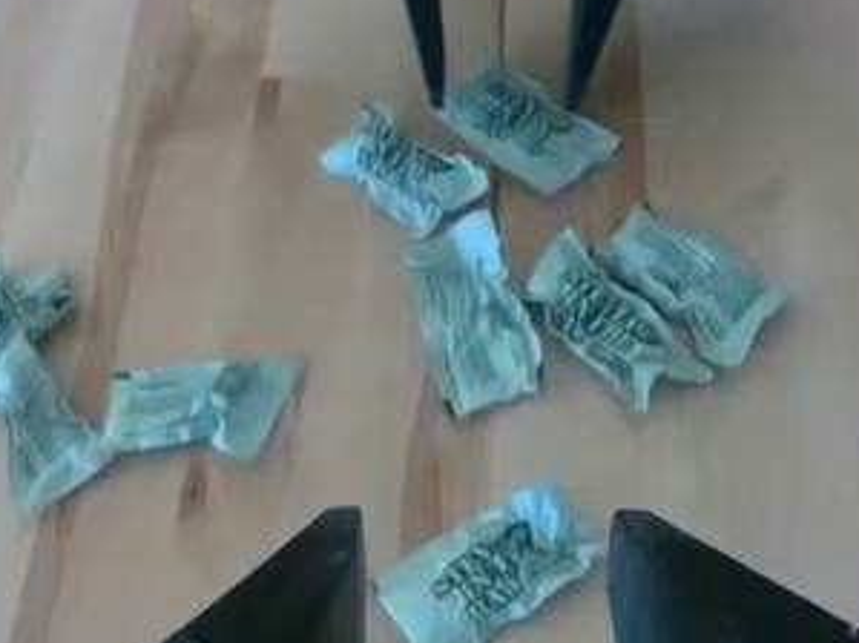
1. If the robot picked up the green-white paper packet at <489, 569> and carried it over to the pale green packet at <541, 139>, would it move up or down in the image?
up
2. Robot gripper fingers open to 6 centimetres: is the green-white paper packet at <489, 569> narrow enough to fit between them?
yes
